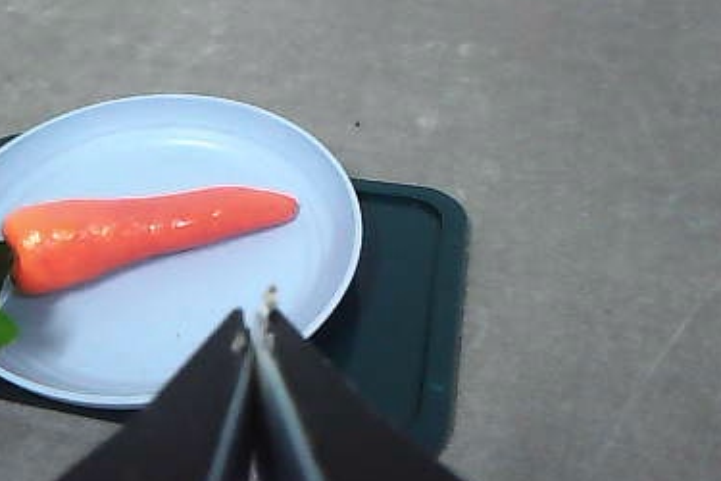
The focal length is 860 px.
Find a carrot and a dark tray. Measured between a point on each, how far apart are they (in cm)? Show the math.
Carrot: pixel (66, 243), depth ≈ 38.4 cm
Dark tray: pixel (389, 335), depth ≈ 38.5 cm
Offset in the image plane ≈ 14.9 cm
Depth offset = 38.5 - 38.4 = 0.1 cm
Distance = √(offset in the image plane² + depth offset²) = √(14.9² + 0.1²) = 14.9 cm
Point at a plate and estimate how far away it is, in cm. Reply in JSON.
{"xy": [104, 341], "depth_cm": 38.3}
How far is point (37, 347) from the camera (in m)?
0.381
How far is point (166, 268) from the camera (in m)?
0.413
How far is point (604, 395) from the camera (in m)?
0.364
